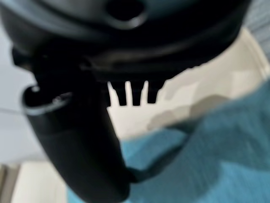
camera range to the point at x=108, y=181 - 3 in
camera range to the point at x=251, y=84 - 6 in
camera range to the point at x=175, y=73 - 3 in
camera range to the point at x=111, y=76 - 3 in
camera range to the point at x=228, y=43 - 2 in
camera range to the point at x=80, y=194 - 4 in
